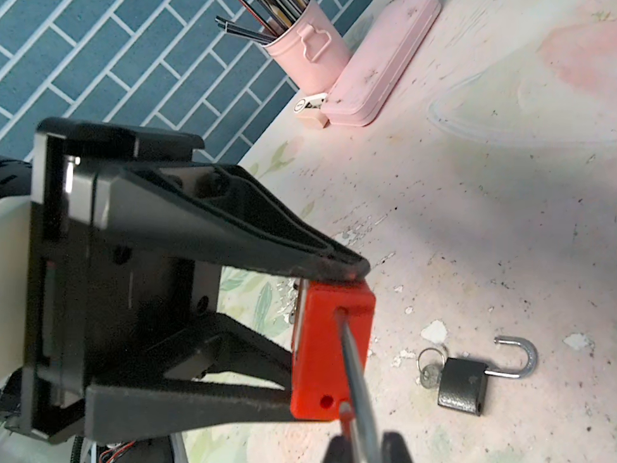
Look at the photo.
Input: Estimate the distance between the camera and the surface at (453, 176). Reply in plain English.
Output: Looks like 391 millimeters.
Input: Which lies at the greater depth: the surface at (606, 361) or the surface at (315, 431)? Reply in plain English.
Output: The surface at (315, 431) lies farther out.
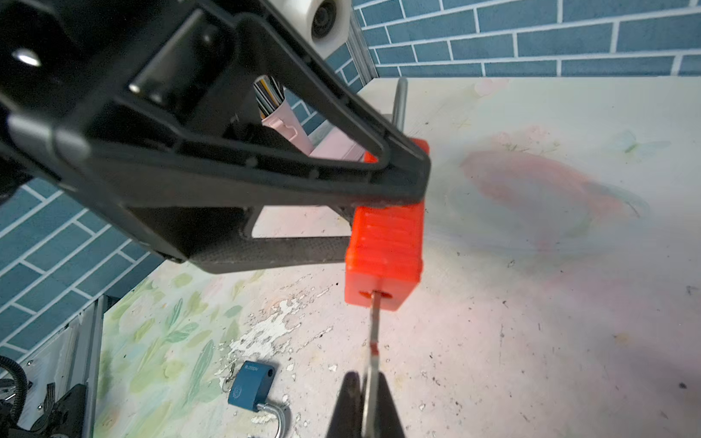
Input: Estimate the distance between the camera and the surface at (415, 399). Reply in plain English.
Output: Looks like 218 millimeters.
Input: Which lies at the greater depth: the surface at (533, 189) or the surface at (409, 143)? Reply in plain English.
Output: The surface at (533, 189) lies farther out.
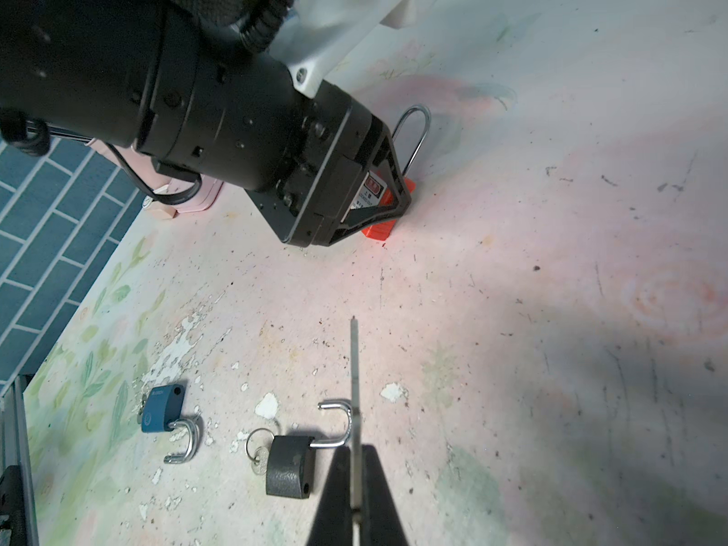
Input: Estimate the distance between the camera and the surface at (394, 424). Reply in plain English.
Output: Looks like 176 millimeters.
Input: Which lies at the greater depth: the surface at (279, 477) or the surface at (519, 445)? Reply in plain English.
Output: The surface at (279, 477) lies farther out.
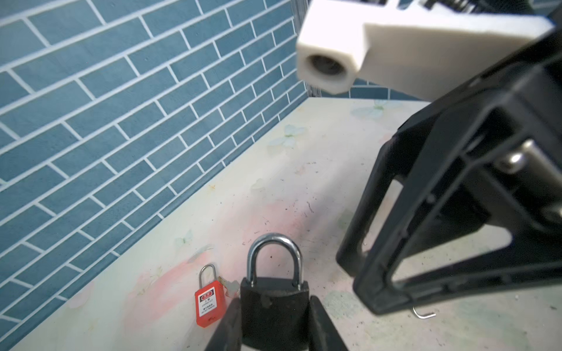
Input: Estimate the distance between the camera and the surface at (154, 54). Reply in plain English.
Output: Looks like 407 millimeters.
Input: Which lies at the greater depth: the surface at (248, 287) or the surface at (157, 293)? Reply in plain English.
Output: The surface at (157, 293) lies farther out.
